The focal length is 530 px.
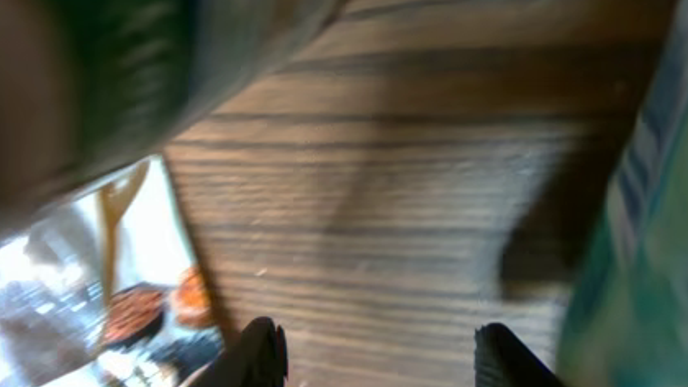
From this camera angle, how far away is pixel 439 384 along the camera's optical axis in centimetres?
12.3

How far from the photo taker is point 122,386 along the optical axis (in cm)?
12.6

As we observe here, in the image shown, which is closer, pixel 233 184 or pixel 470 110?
pixel 470 110

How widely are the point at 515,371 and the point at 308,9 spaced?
57 millimetres

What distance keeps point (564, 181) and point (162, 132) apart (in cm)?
6.3

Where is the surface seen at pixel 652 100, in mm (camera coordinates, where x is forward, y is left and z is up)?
(73, -45, 13)

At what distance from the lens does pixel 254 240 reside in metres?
0.123

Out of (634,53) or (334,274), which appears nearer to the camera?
(634,53)

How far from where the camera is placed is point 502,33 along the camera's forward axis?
0.076m

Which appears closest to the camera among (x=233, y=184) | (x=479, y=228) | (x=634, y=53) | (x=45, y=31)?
(x=45, y=31)

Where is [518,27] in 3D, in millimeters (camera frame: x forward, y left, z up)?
(75, -26, 25)

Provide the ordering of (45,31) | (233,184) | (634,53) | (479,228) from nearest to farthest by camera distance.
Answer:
1. (45,31)
2. (634,53)
3. (479,228)
4. (233,184)

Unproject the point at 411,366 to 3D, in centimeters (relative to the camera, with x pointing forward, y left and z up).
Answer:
(12.4, -1.6, -3.9)

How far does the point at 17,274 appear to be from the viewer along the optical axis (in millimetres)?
114

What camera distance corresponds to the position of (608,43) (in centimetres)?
7.1

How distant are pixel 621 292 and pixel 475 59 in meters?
0.048

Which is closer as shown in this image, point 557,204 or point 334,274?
point 557,204

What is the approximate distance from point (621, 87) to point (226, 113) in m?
0.072

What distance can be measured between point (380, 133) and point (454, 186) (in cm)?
1.6

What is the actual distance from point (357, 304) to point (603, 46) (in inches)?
2.94

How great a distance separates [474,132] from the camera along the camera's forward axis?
87 millimetres

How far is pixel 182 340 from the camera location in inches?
5.20

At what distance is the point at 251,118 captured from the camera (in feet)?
0.343
